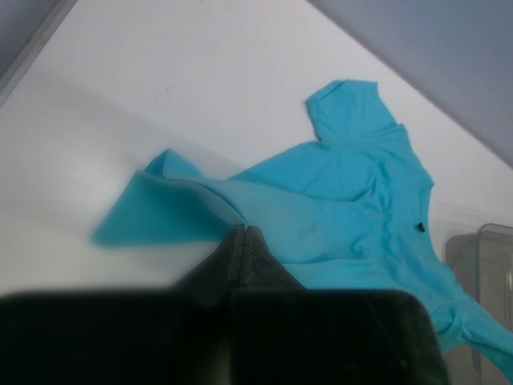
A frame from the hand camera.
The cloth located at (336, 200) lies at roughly 54.5 centimetres from the camera.
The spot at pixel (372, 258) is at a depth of 53.1 centimetres.
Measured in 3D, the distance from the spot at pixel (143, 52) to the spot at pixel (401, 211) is 52.3 centimetres.
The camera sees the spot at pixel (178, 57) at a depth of 46.3 centimetres.
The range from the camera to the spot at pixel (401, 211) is 60.3 centimetres.
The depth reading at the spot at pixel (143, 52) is 44.3 centimetres.
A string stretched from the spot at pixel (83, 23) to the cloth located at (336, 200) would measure 45.8 centimetres.
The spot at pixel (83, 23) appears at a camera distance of 41.6 centimetres.
